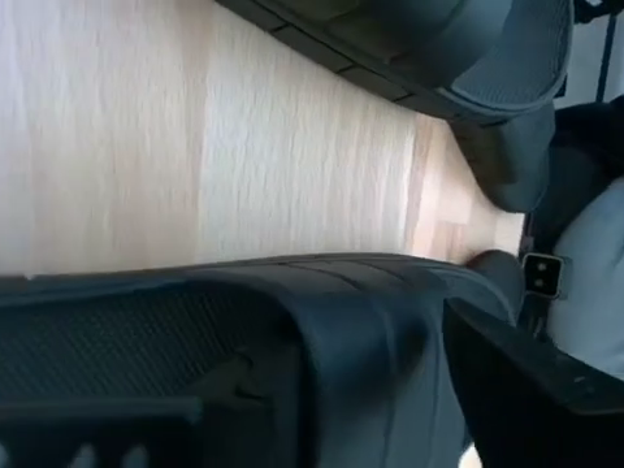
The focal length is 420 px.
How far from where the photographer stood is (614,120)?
0.78 metres

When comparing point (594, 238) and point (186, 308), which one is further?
point (594, 238)

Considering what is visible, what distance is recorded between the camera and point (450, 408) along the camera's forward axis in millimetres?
118

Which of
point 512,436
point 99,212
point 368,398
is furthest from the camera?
point 99,212

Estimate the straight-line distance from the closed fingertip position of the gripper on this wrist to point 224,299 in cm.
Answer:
4.1

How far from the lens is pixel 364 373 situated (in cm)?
9.6

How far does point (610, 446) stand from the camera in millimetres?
46

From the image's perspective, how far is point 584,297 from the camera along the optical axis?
28.37 inches

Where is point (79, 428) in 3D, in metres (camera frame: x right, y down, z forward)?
(-0.019, 0.016, 0.036)

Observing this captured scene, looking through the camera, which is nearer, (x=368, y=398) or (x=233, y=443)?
(x=233, y=443)

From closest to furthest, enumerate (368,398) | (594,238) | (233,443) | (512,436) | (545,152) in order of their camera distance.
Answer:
(233,443)
(512,436)
(368,398)
(545,152)
(594,238)

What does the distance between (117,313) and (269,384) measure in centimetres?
6.2

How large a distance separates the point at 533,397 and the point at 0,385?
0.11 meters

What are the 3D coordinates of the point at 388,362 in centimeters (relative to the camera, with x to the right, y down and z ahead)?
(1.9, 3.2, 10.2)

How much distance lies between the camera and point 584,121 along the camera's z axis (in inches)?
32.08

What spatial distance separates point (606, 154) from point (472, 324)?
2.986 ft

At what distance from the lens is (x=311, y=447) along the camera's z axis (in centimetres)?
8.5

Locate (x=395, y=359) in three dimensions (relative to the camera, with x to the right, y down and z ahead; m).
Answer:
(0.021, 0.032, 0.104)

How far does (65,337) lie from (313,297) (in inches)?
2.34

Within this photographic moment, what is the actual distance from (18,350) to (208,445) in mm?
81

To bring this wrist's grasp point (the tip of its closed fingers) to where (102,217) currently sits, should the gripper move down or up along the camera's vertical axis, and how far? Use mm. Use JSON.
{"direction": "up", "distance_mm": 25}

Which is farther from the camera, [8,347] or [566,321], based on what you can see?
[566,321]

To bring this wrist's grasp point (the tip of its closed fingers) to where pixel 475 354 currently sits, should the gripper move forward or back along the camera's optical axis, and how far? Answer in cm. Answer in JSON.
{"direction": "back", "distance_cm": 2.6}

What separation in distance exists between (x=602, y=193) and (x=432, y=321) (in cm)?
84.9

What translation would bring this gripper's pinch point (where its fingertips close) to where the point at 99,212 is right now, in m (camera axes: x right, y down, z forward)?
(-0.080, -0.026, 0.018)

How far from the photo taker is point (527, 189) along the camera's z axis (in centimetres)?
40.0

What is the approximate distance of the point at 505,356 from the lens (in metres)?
0.07
